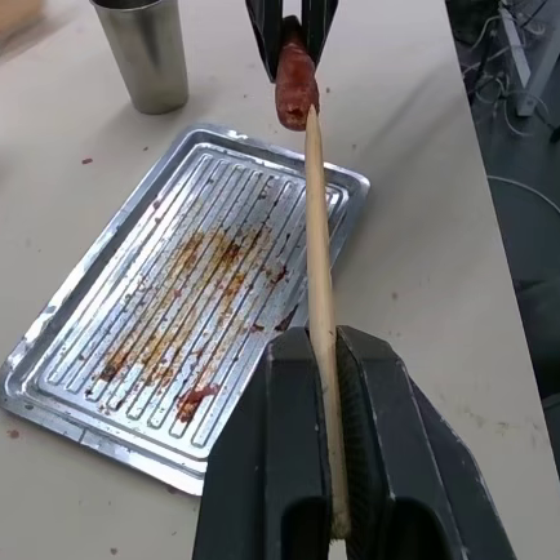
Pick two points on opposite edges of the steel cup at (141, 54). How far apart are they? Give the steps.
True span ≈ 4.7 cm
Edge pixels: (115, 58), (183, 49)
Apparent span = √((183 - 115)² + (58 - 49)²) = 69 px
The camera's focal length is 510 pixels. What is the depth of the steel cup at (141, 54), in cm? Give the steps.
Depth = focal length · true span / apparent span = 510 · 4.7 / 69 = 34.7 cm
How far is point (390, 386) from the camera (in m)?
0.073
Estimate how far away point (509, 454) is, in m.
0.220
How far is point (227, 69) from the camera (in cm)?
41.1
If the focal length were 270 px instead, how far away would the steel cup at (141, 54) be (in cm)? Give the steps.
Depth = focal length · true span / apparent span = 270 · 4.7 / 69 = 18.4 cm
